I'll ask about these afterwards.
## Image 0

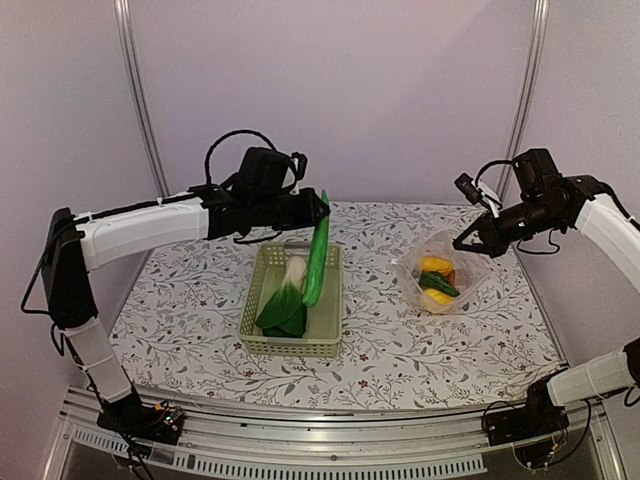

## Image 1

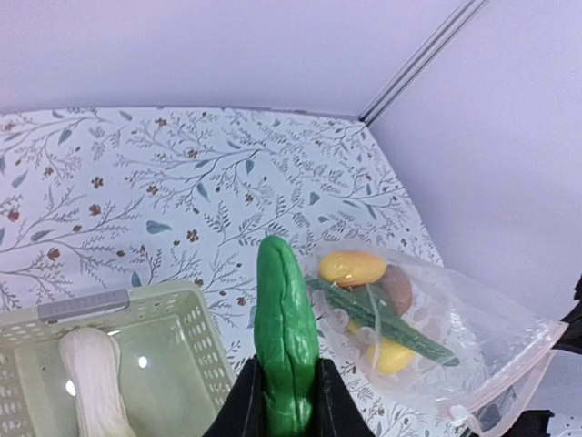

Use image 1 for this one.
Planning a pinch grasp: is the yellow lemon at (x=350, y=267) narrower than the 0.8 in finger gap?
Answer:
no
